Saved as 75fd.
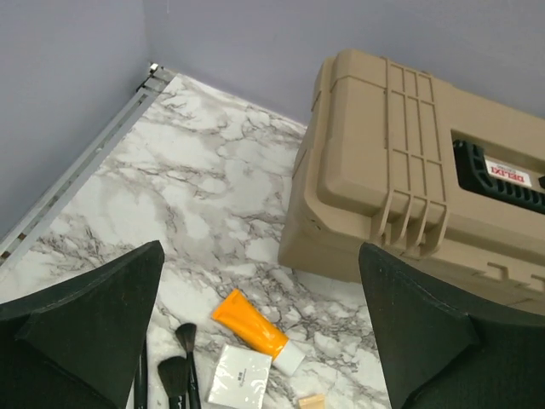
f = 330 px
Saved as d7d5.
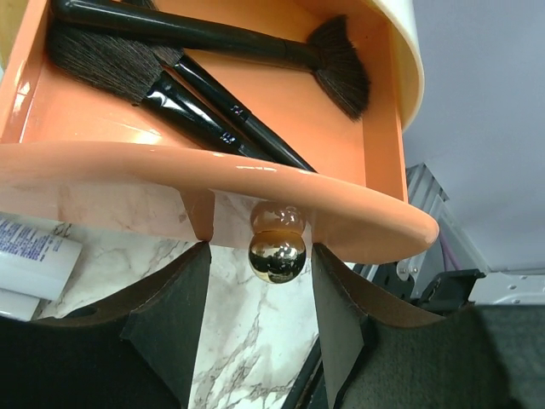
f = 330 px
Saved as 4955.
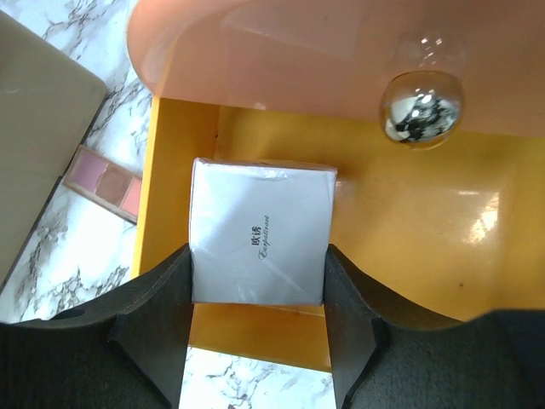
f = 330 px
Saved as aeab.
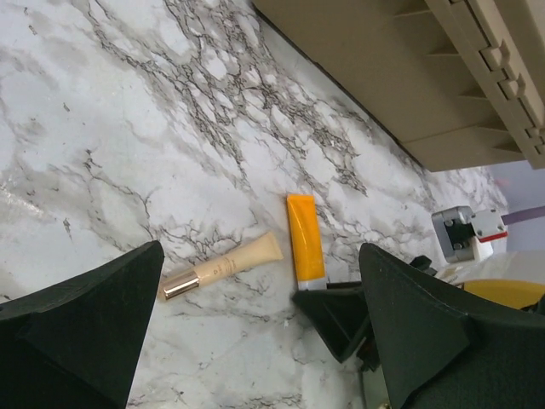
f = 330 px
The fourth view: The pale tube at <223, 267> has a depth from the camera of 28.1 cm.
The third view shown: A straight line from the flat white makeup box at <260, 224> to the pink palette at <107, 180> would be 26.7 cm long.
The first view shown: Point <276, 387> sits 38.9 cm from the camera.
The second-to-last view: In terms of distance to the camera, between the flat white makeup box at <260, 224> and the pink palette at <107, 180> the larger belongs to the pink palette.
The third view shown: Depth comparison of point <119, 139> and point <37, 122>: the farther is point <119, 139>.
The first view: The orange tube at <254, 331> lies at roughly 39.7 cm from the camera.
